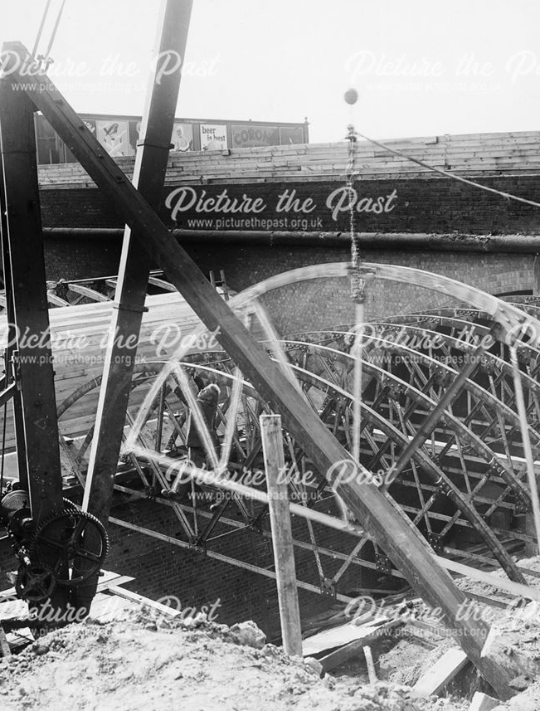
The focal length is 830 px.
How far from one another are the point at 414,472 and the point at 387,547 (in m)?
5.62

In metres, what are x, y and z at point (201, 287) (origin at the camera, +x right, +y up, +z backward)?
(-0.40, 0.39, -4.81)

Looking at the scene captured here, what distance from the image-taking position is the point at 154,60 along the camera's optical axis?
16.5 feet

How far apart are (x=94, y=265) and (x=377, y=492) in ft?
46.1

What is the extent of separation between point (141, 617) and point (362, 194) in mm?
9308

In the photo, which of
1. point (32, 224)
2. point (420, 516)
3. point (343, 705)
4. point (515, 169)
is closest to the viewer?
point (343, 705)

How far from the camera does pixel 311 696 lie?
3696mm

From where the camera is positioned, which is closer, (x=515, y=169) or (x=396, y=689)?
(x=396, y=689)

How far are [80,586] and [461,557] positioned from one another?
672cm

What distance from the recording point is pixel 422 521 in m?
12.7

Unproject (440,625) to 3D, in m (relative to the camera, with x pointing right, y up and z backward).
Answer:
(1.40, -2.22, -6.85)

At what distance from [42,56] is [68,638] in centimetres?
336

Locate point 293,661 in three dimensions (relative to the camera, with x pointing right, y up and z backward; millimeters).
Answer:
(118, -1554, -4253)

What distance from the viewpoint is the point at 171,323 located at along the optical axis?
1191 centimetres

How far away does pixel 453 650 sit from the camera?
5.56 meters

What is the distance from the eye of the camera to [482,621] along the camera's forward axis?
4368 millimetres

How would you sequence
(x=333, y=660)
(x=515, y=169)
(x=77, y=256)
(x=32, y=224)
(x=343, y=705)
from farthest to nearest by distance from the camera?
(x=77, y=256) > (x=515, y=169) > (x=333, y=660) > (x=32, y=224) > (x=343, y=705)

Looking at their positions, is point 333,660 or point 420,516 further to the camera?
point 420,516

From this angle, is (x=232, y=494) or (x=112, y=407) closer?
(x=112, y=407)

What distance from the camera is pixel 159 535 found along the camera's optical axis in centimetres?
1065

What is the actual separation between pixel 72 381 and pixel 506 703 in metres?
7.09

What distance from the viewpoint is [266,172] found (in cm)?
1401

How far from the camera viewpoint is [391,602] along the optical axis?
935cm
